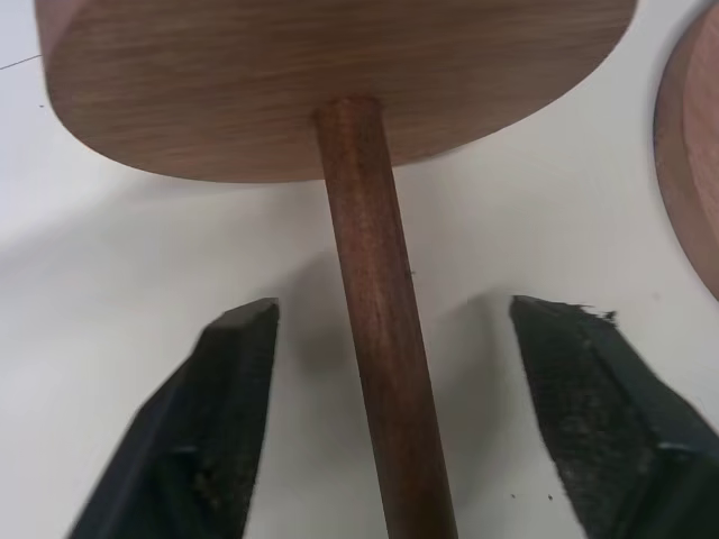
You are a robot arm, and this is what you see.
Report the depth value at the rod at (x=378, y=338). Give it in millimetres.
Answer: 79
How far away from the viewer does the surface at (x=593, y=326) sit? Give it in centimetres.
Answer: 8
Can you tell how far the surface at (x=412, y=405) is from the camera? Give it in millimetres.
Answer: 79
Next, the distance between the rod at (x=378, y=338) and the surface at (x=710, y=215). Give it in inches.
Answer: 4
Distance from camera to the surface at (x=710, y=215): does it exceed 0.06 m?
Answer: yes
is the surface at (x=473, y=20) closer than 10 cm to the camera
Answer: yes
